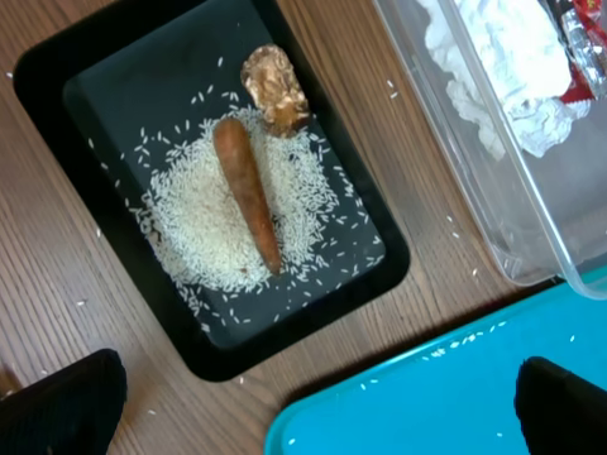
In the photo, the black tray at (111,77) is found to the left of the gripper.
In the gripper's frame, the black tray sits relative to its pointing line, up or down, at 4 cm up.
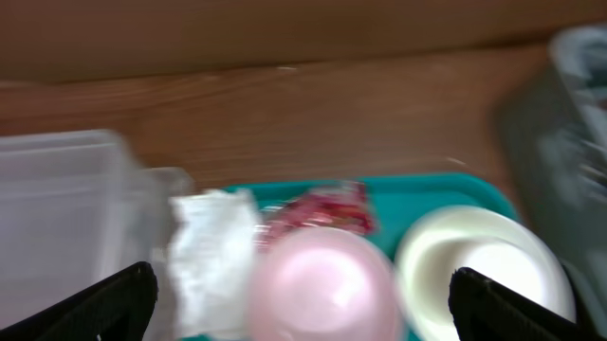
In the photo, the teal tray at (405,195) is found to the right of the gripper.
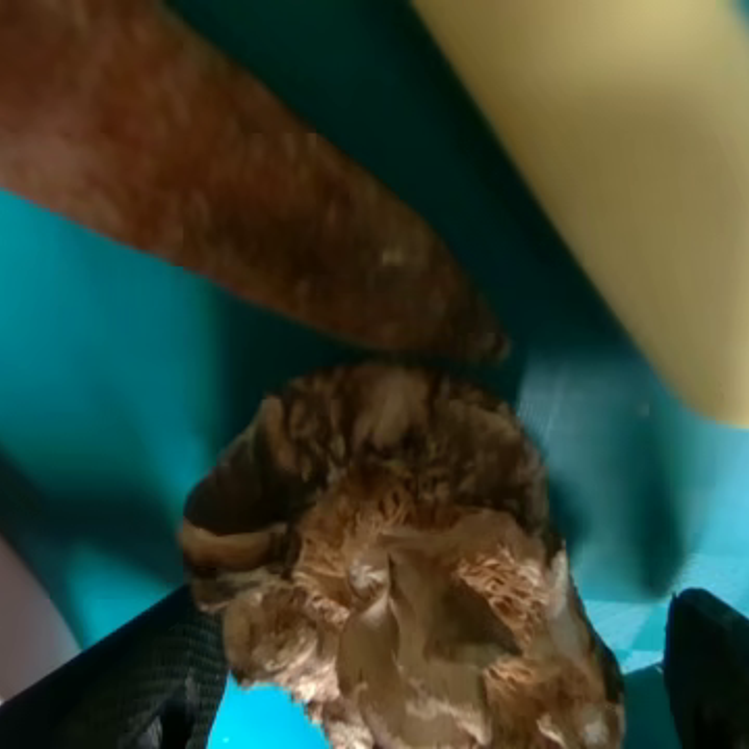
In the photo, the brown stick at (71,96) is found to the left of the gripper.
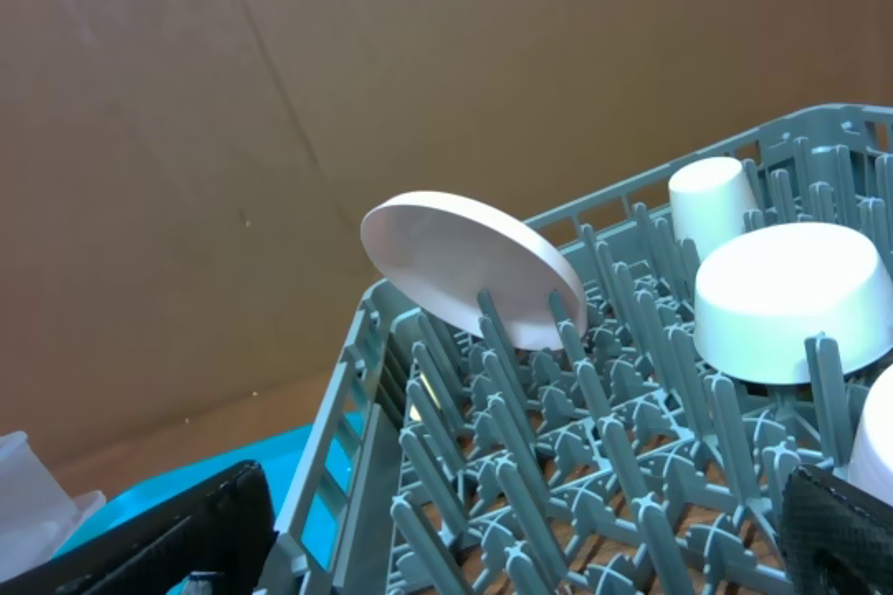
In the photo, the grey dish rack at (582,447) is found to the right of the gripper.
